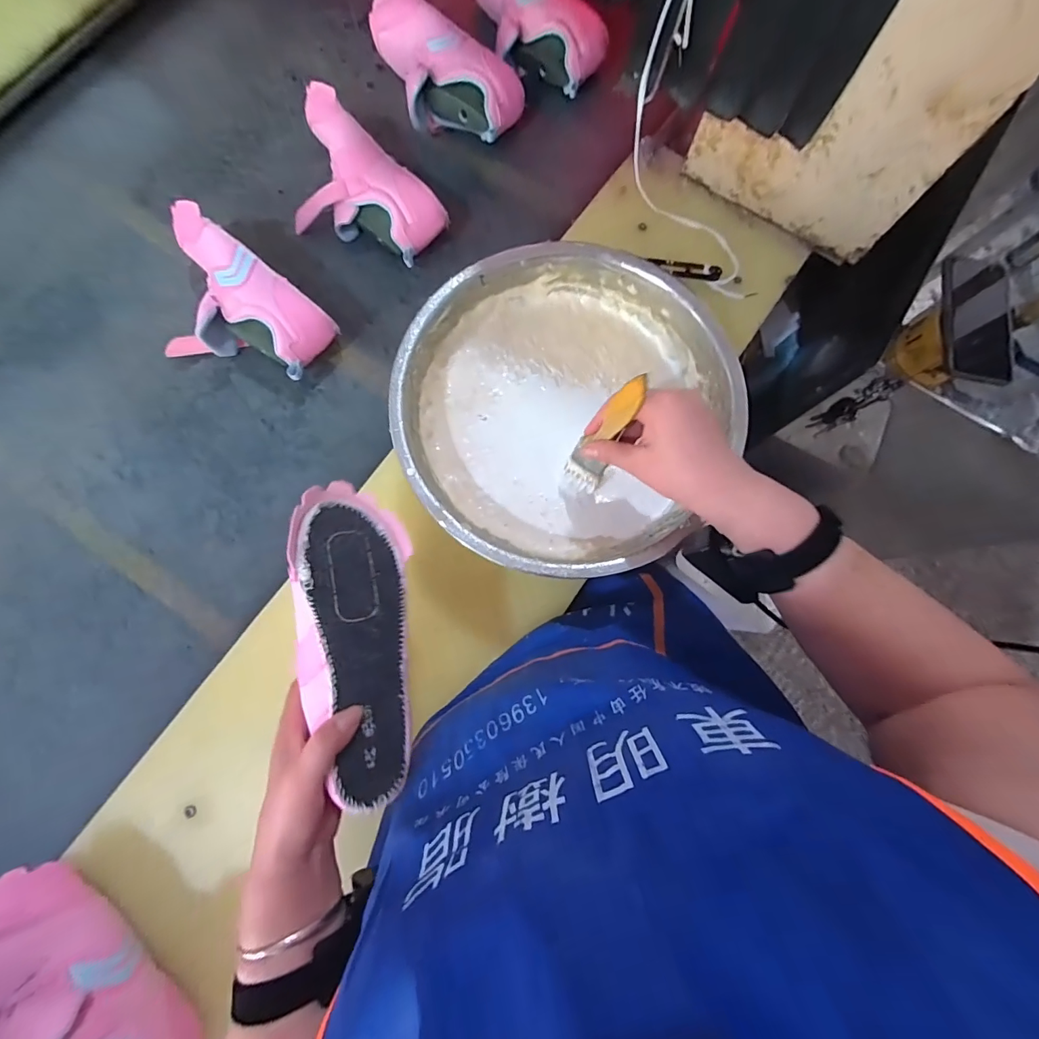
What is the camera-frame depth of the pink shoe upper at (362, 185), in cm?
58.8
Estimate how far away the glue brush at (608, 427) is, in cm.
39.4
